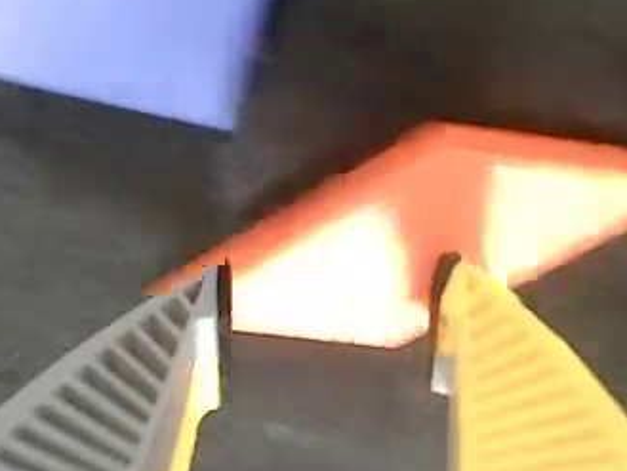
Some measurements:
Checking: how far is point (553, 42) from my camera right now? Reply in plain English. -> From the viewpoint of this photo, point (553, 42) is 11.5 cm away.
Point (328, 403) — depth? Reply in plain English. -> The distance between the lens and point (328, 403) is 14.6 cm.
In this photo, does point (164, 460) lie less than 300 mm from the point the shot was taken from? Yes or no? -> Yes
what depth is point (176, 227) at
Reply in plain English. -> The z-distance from the camera to point (176, 227) is 13.0 cm.
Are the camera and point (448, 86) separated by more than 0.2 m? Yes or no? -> No
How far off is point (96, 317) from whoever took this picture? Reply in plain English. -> Looking through the camera, point (96, 317) is about 13.8 cm away.
